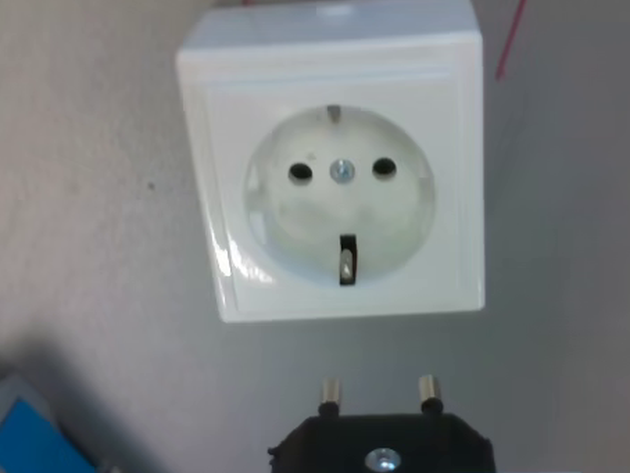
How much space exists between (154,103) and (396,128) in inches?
3.04

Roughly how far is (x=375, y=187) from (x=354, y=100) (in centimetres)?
3.0

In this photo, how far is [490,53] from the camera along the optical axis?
21.1 centimetres

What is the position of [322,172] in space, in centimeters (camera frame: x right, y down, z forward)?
(0.2, -1.4, 19.1)

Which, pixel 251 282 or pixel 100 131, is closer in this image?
pixel 251 282

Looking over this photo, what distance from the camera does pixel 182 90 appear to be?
0.171 m

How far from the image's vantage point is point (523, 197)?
0.737 feet

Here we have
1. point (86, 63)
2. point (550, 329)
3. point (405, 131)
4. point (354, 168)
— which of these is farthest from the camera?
point (550, 329)

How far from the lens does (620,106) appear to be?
21.4cm

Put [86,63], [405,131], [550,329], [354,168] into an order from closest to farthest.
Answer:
[405,131] < [354,168] < [86,63] < [550,329]

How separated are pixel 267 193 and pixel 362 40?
4.0 cm

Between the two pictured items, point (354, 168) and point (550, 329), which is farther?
point (550, 329)

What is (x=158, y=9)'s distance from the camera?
0.212m

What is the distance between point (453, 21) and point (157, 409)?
0.149m

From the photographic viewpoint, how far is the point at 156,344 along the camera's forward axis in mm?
250

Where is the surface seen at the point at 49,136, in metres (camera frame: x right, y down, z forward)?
(-0.069, -0.026, 0.227)

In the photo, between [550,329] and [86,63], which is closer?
[86,63]

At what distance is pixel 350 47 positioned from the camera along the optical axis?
16.6cm

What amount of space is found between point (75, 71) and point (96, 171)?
0.026 m

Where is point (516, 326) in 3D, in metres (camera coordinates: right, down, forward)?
(0.058, 0.026, 0.240)

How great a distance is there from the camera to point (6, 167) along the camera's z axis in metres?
0.231

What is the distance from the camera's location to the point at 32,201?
0.235 metres

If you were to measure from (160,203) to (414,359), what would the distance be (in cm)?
8.5
